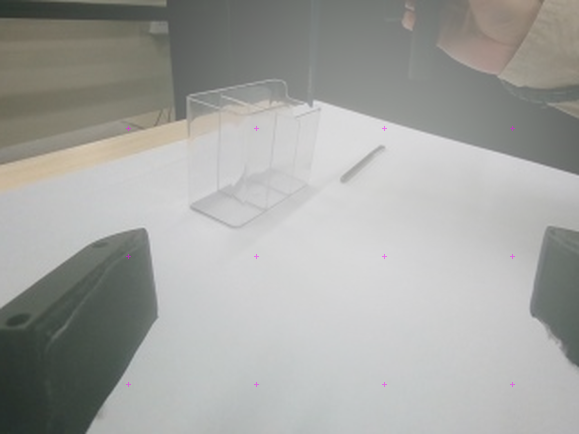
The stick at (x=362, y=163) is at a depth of 491 mm.
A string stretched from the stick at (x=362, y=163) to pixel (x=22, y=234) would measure 358 mm.
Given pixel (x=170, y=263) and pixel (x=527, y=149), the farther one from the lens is pixel (x=527, y=149).
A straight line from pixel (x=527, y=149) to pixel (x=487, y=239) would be 610 mm long.
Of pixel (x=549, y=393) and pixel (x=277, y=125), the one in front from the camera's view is pixel (x=549, y=393).
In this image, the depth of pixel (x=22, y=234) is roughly 299 mm.
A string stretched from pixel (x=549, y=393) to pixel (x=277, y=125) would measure 266 mm.
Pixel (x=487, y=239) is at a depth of 374 mm.
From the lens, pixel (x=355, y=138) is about 583 mm away.
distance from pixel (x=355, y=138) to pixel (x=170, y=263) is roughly 378 mm
